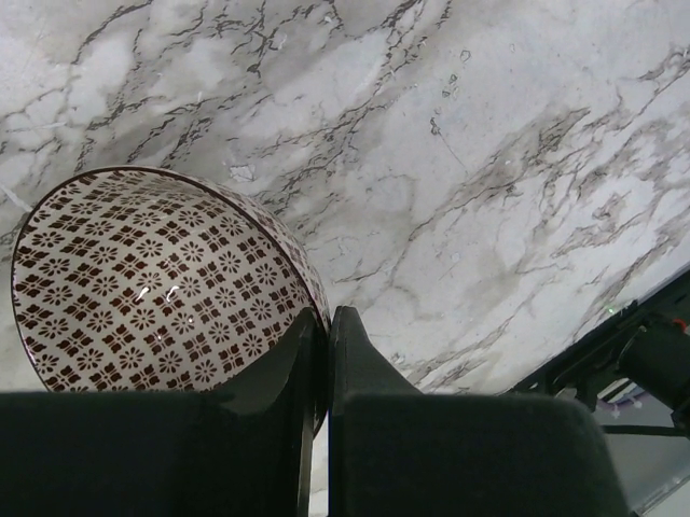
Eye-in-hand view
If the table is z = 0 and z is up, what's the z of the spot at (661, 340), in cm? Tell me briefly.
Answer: The spot at (661, 340) is 3.2 cm above the table.
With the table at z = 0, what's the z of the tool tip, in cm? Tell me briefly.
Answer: The tool tip's height over the table is 7.2 cm.
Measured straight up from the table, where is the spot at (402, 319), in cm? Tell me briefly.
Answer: Relative to the table, the height of the spot at (402, 319) is 0.0 cm.
